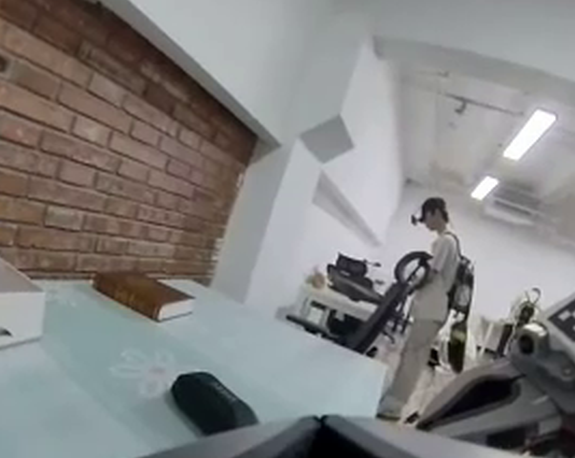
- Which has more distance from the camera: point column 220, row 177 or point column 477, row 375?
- point column 220, row 177
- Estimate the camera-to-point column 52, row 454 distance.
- 24.5 cm
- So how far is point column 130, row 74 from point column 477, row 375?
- 100.1 cm
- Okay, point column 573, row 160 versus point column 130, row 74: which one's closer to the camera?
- point column 130, row 74
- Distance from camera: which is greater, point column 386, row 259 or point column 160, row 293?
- point column 386, row 259
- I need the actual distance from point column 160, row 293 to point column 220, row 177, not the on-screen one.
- 67.0 cm
